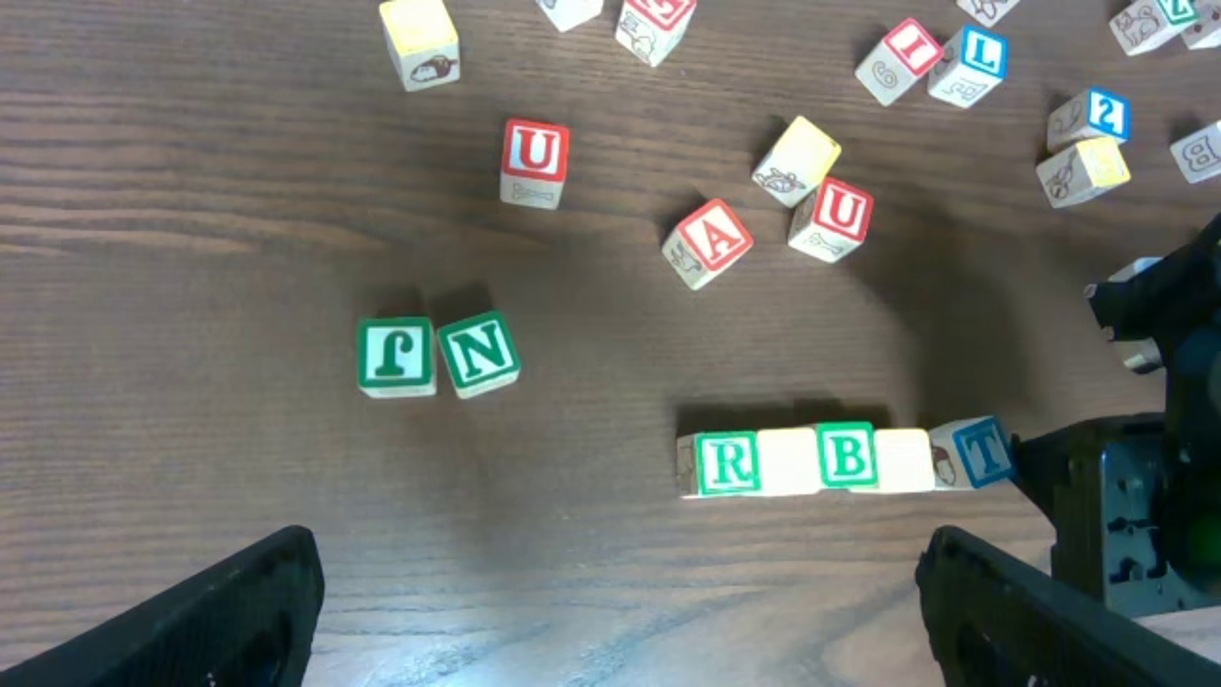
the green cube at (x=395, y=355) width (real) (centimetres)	3
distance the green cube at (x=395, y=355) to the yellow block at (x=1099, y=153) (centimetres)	41
